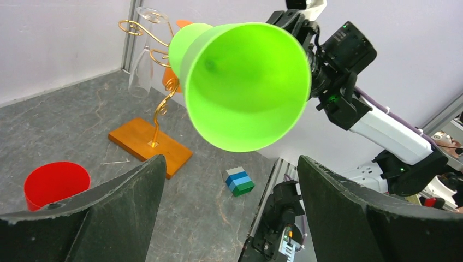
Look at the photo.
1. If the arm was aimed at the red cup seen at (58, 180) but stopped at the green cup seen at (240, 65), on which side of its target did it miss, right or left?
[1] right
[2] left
[1]
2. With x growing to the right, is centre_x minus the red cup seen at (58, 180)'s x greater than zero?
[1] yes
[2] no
[1]
